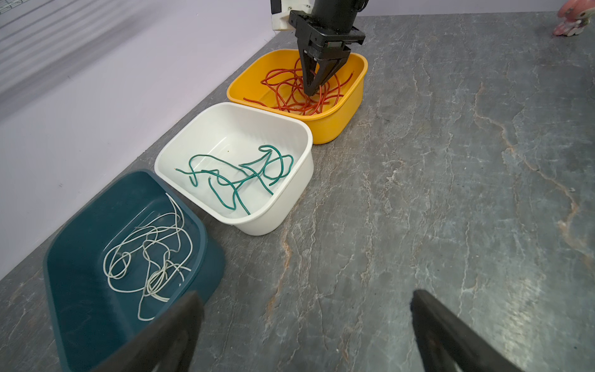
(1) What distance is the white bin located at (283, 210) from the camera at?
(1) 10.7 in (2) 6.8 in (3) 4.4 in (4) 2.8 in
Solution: (1)
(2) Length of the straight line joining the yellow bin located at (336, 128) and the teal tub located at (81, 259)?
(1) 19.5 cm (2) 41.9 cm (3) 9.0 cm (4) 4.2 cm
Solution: (2)
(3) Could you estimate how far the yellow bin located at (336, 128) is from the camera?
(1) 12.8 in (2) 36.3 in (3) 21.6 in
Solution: (1)
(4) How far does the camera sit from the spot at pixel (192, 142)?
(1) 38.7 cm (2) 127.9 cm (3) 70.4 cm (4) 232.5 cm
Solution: (1)
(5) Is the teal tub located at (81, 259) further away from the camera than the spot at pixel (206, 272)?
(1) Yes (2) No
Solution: (1)
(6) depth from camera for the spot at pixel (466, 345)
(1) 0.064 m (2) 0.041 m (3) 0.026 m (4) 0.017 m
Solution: (1)
